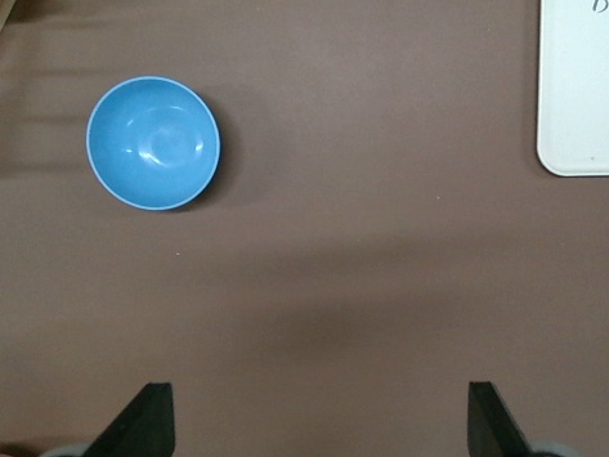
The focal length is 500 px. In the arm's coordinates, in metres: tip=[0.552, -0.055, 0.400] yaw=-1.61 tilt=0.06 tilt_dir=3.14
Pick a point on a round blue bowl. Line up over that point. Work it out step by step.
Round blue bowl: pixel (153, 146)
Spot straight below the gripper: (344, 206)
Offset right in the image ≈ -0.205 m
Offset up in the image ≈ 0.070 m
Image right, in the arm's axes = (cos(yaw), sin(yaw)) = (cos(-1.61), sin(-1.61)) = (-0.039, -0.999)
Image up, in the arm's axes = (-sin(yaw), cos(yaw)) = (0.999, -0.039)
Move = offset right × image right + offset up × image up = -0.205 × (-0.039, -0.999) + 0.070 × (0.999, -0.039) = (0.078, 0.202) m
Goal = tip + move = (0.552, -0.055) + (0.078, 0.202) = (0.630, 0.147) m
Distance to move = √(0.078² + 0.202²) = 0.217 m
Lined up before the move (within 0.02 m)? 0.217 ≥ 0.02, so no
